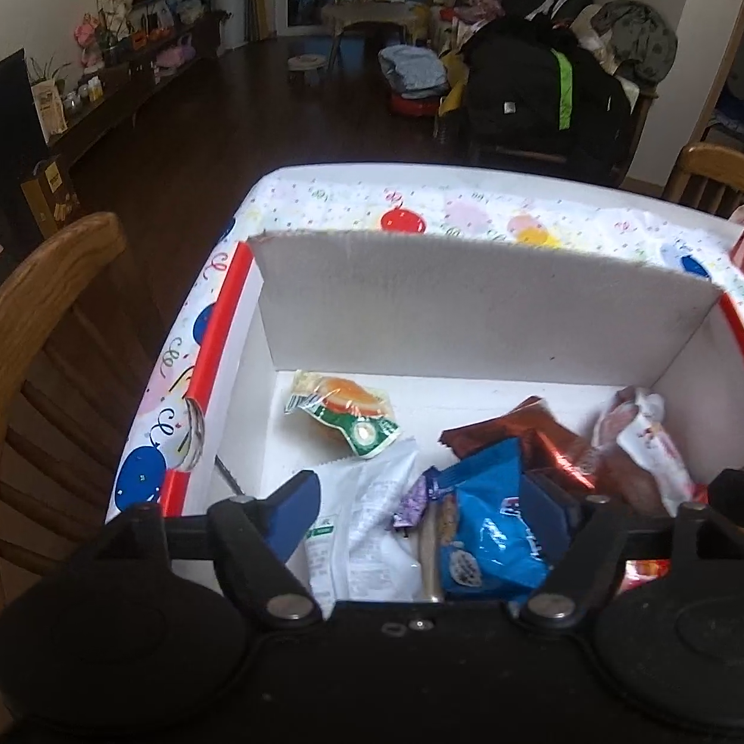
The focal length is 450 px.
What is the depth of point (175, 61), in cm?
227.5
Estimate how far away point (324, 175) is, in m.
0.426
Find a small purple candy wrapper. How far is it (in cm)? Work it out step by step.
Position in the image: (410, 511)
Edge pixels: (399, 529), (436, 468)
Span in the image = √((436 − 399)² + (529 − 468)²) = 71 px
True span ≈ 3.6 cm
Depth = focal length × true span ÷ span in the image = 450 × 3.6 ÷ 71 = 22.8 cm
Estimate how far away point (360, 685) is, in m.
0.046
